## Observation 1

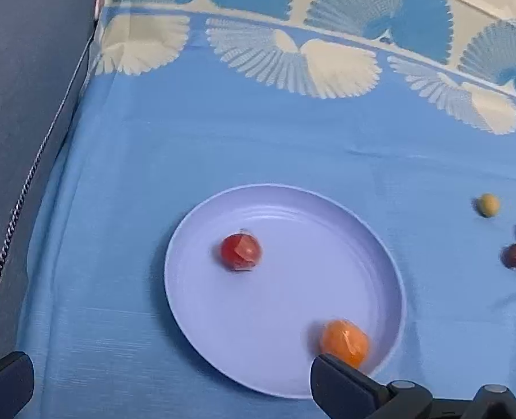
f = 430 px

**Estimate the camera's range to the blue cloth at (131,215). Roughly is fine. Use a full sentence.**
The camera is separated from the blue cloth at (131,215) by 0.37 m.

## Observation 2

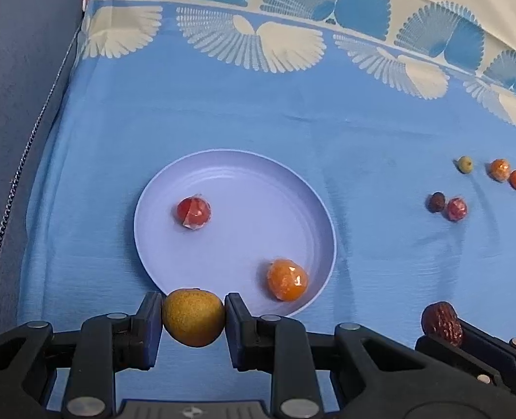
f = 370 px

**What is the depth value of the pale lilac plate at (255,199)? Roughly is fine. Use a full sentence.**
Measured from the camera, the pale lilac plate at (255,199) is 0.39 m away.

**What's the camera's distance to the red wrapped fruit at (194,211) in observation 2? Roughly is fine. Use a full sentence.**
Seen from the camera, the red wrapped fruit at (194,211) in observation 2 lies at a depth of 0.35 m.

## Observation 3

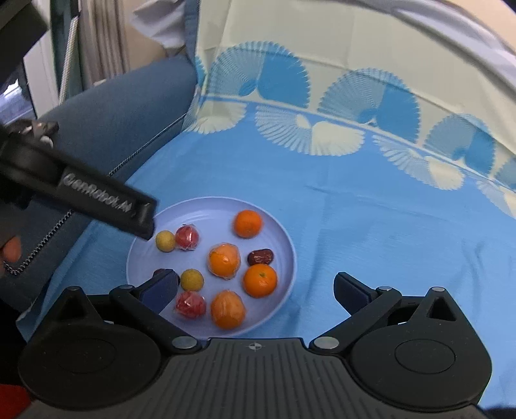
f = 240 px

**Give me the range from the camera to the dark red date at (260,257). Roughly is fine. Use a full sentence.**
The dark red date at (260,257) has a depth from the camera of 0.28 m.

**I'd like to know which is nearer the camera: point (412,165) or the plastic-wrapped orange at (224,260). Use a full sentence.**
Point (412,165) and the plastic-wrapped orange at (224,260) differ in depth, and the closer of them is the plastic-wrapped orange at (224,260).

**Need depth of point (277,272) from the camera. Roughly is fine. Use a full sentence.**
From the lens, point (277,272) is about 0.28 m away.

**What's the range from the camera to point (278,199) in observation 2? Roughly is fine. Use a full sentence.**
Relative to the camera, point (278,199) in observation 2 sits at a depth of 0.40 m.

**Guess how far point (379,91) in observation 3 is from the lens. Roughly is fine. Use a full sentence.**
From the lens, point (379,91) in observation 3 is about 0.48 m away.

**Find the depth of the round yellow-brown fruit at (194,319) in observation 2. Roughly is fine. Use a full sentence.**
The scene depth at the round yellow-brown fruit at (194,319) in observation 2 is 0.13 m.

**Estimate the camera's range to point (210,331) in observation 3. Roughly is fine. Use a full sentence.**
Point (210,331) in observation 3 sits 0.22 m from the camera.

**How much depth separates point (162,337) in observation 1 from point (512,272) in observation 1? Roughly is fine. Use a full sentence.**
The distance from the camera to point (512,272) in observation 1 minus the distance to point (162,337) in observation 1 comes out to 0.13 m.

